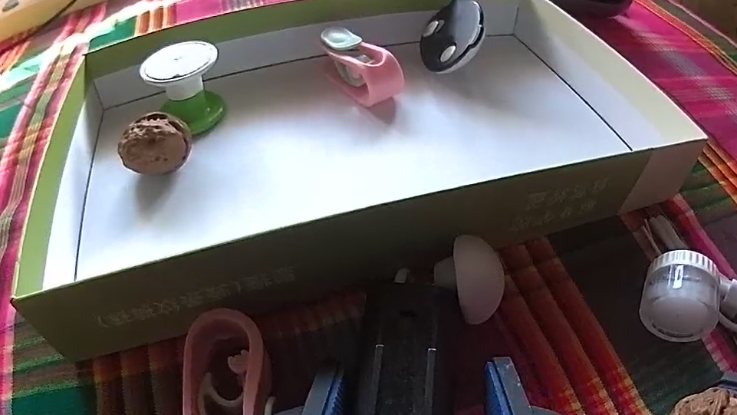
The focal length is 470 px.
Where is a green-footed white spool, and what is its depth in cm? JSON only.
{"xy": [182, 79], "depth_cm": 16.2}
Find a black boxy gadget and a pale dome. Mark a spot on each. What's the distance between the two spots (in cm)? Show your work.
Black boxy gadget: at (400, 396), depth ≈ 10.4 cm
Pale dome: at (477, 278), depth ≈ 12.8 cm
Difference across the image ≈ 3.2 cm
Depth difference = 12.8 − 10.4 = 2.4 cm
Total distance = √(difference across the image² + depth difference²) = √(3.2² + 2.4²) = 4.0 cm
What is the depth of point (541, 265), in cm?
15.9
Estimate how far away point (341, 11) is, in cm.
21.4
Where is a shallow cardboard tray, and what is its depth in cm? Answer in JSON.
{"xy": [337, 251], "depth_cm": 12.6}
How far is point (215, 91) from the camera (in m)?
0.207
